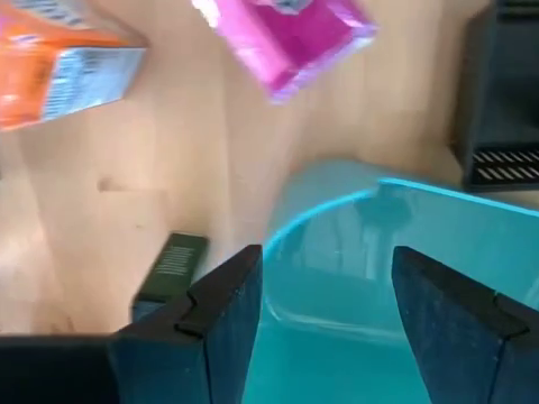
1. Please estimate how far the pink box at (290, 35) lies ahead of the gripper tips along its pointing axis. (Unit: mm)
32 millimetres.
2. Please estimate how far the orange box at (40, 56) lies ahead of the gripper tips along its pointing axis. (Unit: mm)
36 millimetres.
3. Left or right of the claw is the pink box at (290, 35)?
Left.
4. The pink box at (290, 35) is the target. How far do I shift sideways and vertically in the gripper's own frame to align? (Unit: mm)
13 millimetres left and 64 millimetres up.
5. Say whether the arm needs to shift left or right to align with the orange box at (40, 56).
Left.
